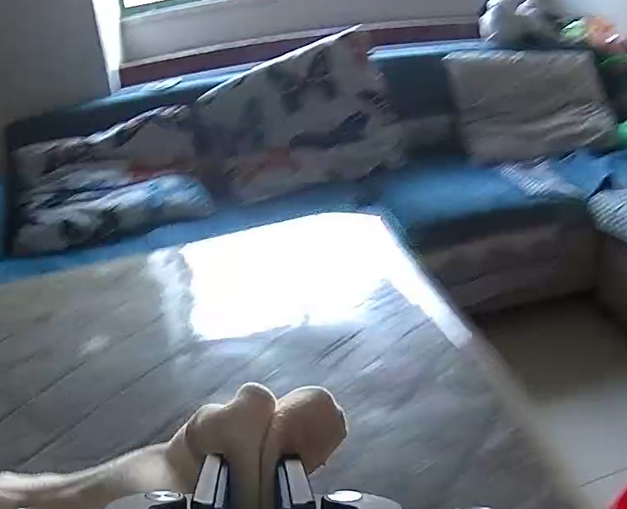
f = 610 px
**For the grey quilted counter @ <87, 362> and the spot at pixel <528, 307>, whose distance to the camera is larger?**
The spot at pixel <528, 307>

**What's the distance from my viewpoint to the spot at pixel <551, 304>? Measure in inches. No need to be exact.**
67 in

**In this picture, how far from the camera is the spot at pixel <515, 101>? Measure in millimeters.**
2043 mm

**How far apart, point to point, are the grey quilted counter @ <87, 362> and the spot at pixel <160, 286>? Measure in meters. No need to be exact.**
0.12 m

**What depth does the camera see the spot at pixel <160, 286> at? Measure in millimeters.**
534 mm

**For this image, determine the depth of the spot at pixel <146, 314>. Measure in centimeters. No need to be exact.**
48 cm

